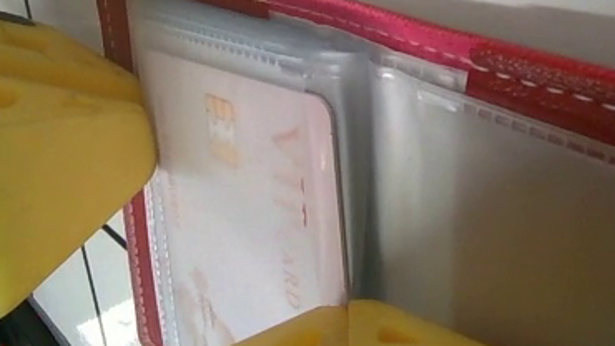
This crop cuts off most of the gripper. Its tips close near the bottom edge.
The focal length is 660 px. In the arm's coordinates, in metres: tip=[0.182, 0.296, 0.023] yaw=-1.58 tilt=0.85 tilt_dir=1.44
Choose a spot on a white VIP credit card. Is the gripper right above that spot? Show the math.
White VIP credit card: at (243, 215)
Going straight down, the gripper lands at: (399, 307)
Gap right in the image ~ -0.028 m
Gap up in the image ~ 0.008 m
Image right, in the arm's axes = (cos(yaw), sin(yaw)) = (cos(-1.58), sin(-1.58)) = (-0.009, -1.000)
Image up, in the arm's axes = (-sin(yaw), cos(yaw)) = (1.000, -0.009)
Move = gap right * image right + gap up * image up = -0.028 * (-0.009, -1.000) + 0.008 * (1.000, -0.009) = (0.008, 0.028) m
New position = tip + move = (0.182, 0.296) + (0.008, 0.028) = (0.190, 0.324) m
Distance to move = sqrt(0.008**2 + 0.028**2) = 0.029 m
Lined up (within 0.02 m)? 0.029 >= 0.02, so no
